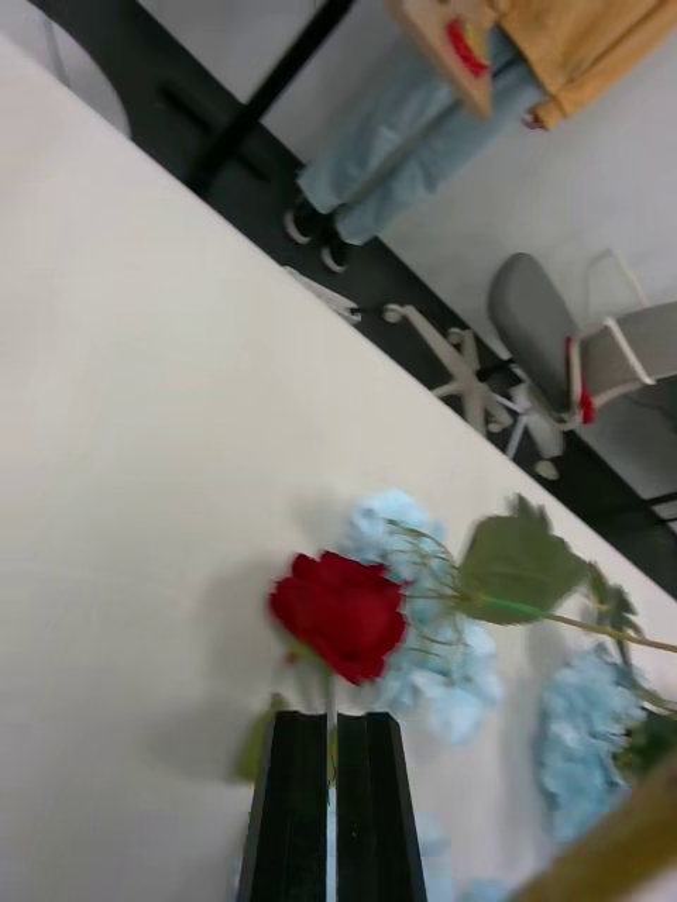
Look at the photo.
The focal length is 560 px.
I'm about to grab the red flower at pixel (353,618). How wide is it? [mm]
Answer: 75 mm
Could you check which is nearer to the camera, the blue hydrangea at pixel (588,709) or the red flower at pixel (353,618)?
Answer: the red flower
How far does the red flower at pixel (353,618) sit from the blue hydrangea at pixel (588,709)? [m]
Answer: 0.308 m
